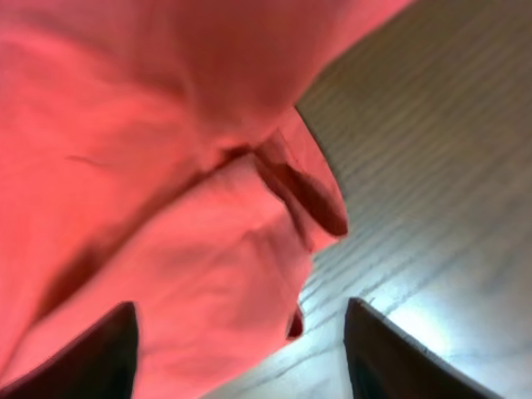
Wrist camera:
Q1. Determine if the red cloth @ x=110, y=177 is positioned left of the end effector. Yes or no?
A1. Yes

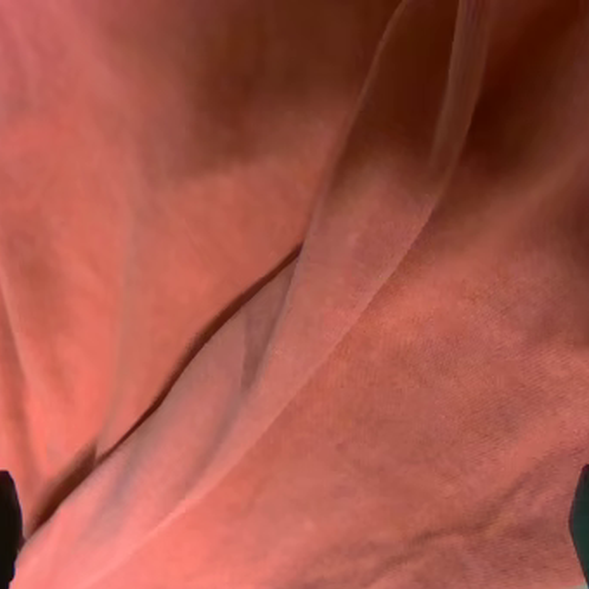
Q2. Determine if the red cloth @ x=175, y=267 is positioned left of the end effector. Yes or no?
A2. Yes

